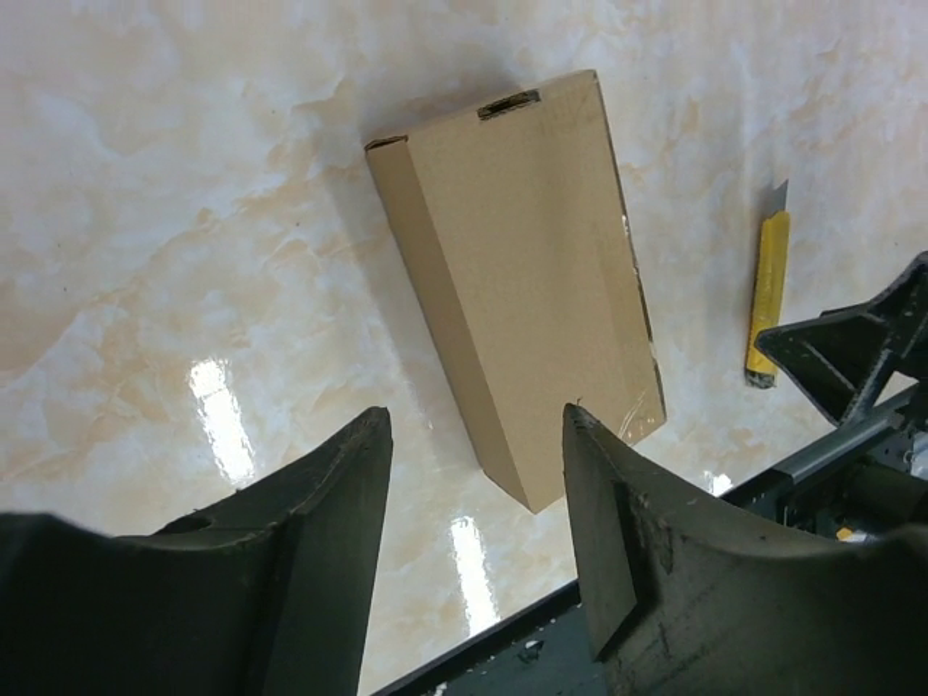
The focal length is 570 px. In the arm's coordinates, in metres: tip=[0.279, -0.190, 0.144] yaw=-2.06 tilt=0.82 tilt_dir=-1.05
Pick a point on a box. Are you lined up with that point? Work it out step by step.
Box: at (500, 192)
Where the gripper would land if lowered vertically: (338, 342)
Offset right in the picture ≈ 0.054 m
Offset up in the picture ≈ 0.065 m
Picture right, in the arm's axes = (cos(yaw), sin(yaw)) = (cos(-2.06), sin(-2.06)) = (-0.470, -0.883)
Picture up, in the arm's axes = (-sin(yaw), cos(yaw)) = (0.883, -0.470)
Move = offset right × picture right + offset up × picture up = 0.054 × (-0.470, -0.883) + 0.065 × (0.883, -0.470) = (0.032, -0.078) m
New position = tip + move = (0.279, -0.190) + (0.032, -0.078) = (0.311, -0.268) m
Length of the move = √(0.032² + (-0.078)²) = 0.084 m
Lined up (within 0.02 m)? 0.084 ≥ 0.02, so no
